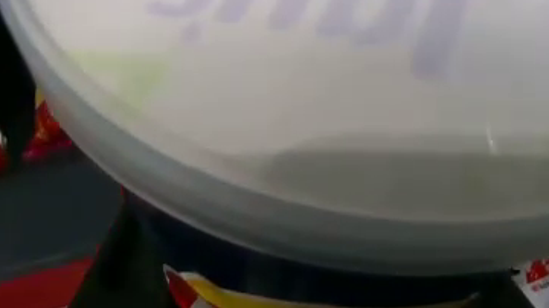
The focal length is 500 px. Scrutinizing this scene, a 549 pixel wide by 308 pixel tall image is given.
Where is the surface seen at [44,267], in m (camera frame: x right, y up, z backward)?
(-0.185, -0.092, -0.388)

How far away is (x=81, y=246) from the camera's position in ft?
1.31

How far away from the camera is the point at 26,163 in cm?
51.2

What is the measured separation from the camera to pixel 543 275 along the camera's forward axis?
2.407 feet

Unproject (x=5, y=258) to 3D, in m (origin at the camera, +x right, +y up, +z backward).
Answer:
(-0.227, -0.088, -0.404)

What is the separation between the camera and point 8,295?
1.271 feet

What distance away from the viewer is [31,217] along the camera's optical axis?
442mm

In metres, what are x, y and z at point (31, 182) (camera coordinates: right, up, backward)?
(-0.245, -0.029, -0.485)

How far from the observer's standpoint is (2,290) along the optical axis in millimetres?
387

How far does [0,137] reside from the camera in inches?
20.99

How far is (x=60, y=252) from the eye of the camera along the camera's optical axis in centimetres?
39.9

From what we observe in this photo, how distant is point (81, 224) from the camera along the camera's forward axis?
16.58 inches
